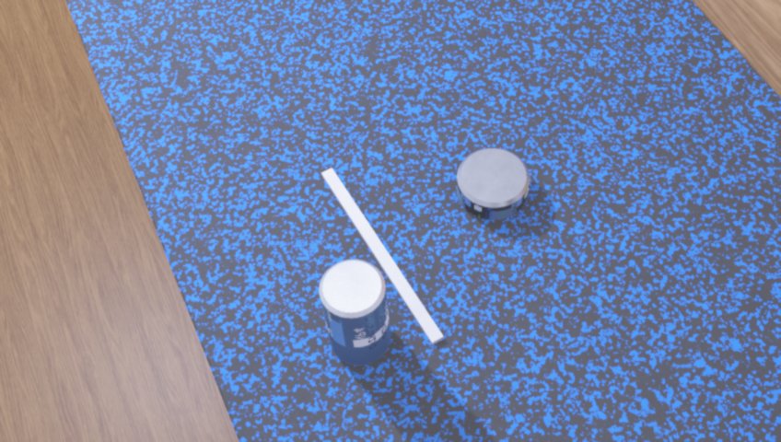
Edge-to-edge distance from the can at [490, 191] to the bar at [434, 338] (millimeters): 108
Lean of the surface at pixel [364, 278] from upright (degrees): 90
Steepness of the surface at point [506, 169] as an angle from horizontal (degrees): 0
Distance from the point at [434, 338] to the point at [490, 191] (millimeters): 187
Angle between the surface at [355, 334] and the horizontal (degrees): 90
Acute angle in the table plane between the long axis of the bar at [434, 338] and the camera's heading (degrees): 26
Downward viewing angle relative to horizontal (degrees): 58
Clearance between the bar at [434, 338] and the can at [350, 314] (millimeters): 31
